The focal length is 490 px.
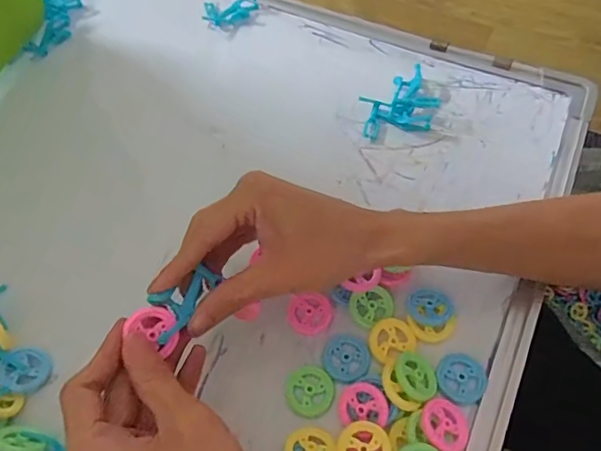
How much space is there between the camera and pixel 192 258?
0.895 ft

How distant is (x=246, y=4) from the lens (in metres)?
0.509

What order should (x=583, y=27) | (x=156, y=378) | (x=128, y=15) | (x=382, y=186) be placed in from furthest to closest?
(x=583, y=27), (x=128, y=15), (x=382, y=186), (x=156, y=378)

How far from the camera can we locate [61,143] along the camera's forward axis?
0.473 metres

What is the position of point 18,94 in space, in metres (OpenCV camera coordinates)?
(-0.265, -0.123, 0.457)

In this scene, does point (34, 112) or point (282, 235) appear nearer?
point (282, 235)

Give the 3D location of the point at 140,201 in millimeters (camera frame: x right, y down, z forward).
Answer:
(-164, -24, 501)

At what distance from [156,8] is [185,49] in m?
0.065

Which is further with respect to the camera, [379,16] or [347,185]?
[379,16]

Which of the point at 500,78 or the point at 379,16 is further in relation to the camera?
the point at 379,16

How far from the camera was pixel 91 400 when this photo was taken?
228 millimetres

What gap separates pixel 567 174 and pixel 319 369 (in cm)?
25.0

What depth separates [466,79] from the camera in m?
0.444

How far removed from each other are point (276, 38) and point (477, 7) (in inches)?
40.76

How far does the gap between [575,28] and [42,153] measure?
1.268 meters

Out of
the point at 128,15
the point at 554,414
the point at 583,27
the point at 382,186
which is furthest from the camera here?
the point at 583,27

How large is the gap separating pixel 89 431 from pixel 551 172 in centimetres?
36.3

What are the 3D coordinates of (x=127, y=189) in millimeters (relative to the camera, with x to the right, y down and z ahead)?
(-176, -36, 497)

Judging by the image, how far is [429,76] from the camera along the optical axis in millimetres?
449

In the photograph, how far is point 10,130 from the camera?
0.457 metres

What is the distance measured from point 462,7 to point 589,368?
3.718ft

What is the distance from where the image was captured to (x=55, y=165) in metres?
0.477

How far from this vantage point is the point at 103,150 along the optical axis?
482mm
